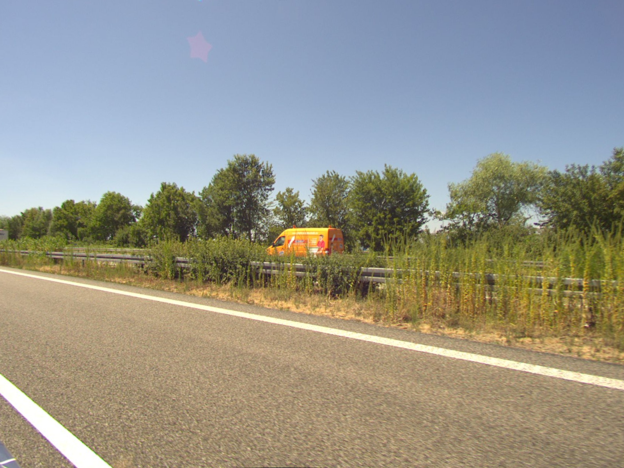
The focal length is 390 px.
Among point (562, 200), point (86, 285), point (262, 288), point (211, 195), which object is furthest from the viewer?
point (211, 195)

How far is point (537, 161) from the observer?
3102 centimetres

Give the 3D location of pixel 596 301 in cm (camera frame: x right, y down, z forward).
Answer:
(424, 98, 614)

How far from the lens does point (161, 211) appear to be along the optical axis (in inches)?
2125

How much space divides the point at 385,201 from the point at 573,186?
12.8 m

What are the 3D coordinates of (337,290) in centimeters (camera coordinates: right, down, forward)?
(58, 126, 903)

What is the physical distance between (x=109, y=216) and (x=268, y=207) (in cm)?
3424

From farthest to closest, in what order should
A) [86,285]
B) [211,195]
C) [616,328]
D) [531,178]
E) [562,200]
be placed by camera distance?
1. [211,195]
2. [531,178]
3. [562,200]
4. [86,285]
5. [616,328]

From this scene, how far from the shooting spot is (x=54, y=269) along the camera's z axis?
17.8m

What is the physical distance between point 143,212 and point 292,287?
57.6 m

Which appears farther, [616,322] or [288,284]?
[288,284]

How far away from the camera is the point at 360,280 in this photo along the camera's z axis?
28.5 feet

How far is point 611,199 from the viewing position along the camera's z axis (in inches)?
951

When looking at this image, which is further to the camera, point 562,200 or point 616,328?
point 562,200

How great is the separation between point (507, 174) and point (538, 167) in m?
2.17

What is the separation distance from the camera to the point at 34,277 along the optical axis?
47.7 ft

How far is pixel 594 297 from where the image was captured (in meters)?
6.08

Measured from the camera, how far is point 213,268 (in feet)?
37.9

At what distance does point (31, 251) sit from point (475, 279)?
25.1m

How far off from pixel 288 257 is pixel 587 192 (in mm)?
21580

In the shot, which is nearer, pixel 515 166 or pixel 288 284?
pixel 288 284

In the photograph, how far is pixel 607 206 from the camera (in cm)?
2418

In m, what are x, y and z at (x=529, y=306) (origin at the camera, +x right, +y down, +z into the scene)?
(3.56, 1.16, 6.67)
